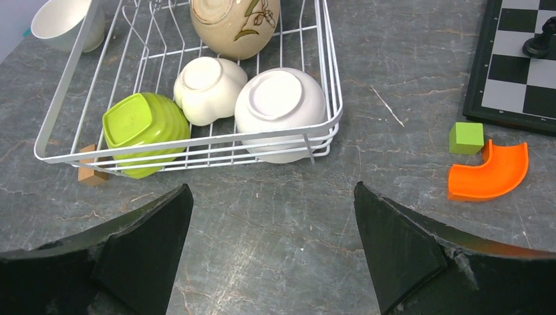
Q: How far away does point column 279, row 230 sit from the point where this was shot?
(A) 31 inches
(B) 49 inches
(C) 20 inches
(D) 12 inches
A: D
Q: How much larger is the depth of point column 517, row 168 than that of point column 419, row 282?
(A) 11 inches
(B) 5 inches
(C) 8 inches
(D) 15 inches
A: C
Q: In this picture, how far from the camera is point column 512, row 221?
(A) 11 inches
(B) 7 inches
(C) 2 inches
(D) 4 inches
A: A
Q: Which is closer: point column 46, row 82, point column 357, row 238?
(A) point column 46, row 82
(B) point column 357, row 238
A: B
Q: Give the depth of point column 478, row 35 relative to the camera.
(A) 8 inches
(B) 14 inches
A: B
